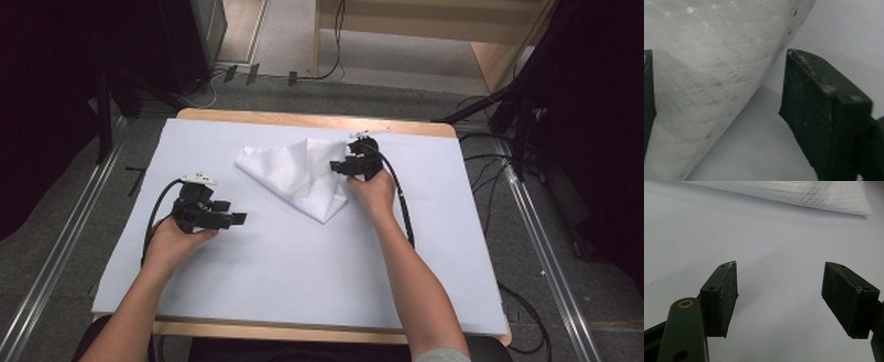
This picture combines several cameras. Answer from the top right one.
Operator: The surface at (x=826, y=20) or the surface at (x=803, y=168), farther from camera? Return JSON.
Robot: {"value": "surface at (x=826, y=20)"}
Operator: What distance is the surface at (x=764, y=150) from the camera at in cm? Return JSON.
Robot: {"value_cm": 12.3}
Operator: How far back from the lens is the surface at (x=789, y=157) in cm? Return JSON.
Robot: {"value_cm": 12.2}
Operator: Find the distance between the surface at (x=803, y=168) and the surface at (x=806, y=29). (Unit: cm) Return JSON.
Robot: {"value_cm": 5.7}
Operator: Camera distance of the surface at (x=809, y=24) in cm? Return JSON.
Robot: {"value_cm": 13.9}
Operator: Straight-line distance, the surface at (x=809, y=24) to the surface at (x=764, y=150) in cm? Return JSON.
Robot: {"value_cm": 5.8}
